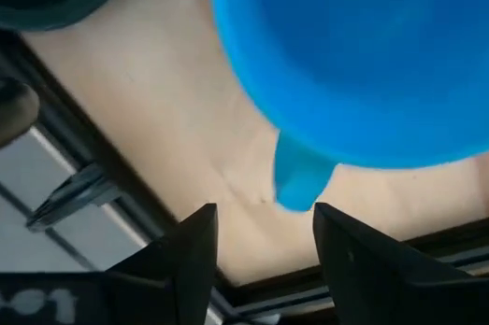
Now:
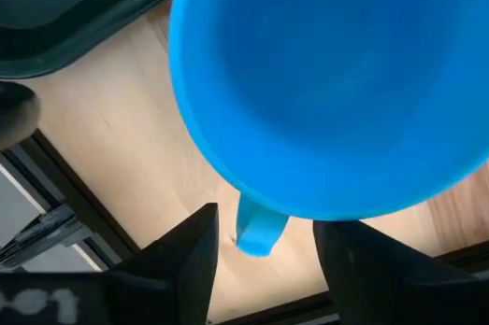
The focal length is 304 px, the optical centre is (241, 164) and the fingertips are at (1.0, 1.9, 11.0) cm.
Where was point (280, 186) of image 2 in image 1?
[327, 135]
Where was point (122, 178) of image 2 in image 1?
[148, 136]
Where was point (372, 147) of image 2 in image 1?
[429, 91]
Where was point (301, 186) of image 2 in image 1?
[349, 134]
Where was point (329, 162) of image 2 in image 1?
[379, 109]
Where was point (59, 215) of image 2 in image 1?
[89, 174]
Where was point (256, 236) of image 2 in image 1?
[296, 192]
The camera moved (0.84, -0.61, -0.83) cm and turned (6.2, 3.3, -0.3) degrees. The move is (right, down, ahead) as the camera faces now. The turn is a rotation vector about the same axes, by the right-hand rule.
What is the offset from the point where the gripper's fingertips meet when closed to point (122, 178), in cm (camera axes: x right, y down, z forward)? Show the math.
Same point in image 1: (148, 136)
Lens distortion: small
Without the rotation = (148, 136) rotated by (-6.2, -3.3, 0.3) degrees = (129, 168)
Disparity in y = 168 - 178 = -10 px
Pixels from centre = 168 - 164 = 4 px
Depth = (focal length * move down - pixels from centre * move ahead) / disparity = (304 * (-0.61) - 4 * (-0.83)) / (-10) = (-185.44 - (-3.32)) / (-10) = -182.12 / (-10) = 18.2 cm
Right of the camera = (x - centre x) * depth / focal length = (122 - 241) * 18.2 / 304 = -7.1 cm
Down from the camera = (y - centre y) * depth / focal length = (178 - 164) * 18.2 / 304 = 0.8 cm
From the fingertips = (right, down, depth) - fingertips = (-7.1, 0.8, 18.2) - (1.0, 1.9, 11.0) = (-8.1, -1.1, 7.2) cm
If I closed now, would that point be between the fingertips? no
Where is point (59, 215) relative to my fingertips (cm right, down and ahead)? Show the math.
Same point in image 1: (89, 174)
Lens distortion: small
Without the rotation = (89, 174) rotated by (-6.2, -3.3, 0.3) degrees = (65, 207)
Disparity in y = 207 - 215 = -8 px, too small to triangulate
Depth: about 17.7 cm
Right of the camera = (x - centre x) * depth / focal length = (59 - 241) * 17.7 / 304 = -10.6 cm
Down from the camera = (y - centre y) * depth / focal length = (215 - 164) * 17.7 / 304 = 3.0 cm
From the fingertips = (right, down, depth) - fingertips = (-10.6, 3.0, 17.7) - (1.0, 1.9, 11.0) = (-11.6, 1.1, 6.7) cm
If I closed now, would that point be between the fingertips? no
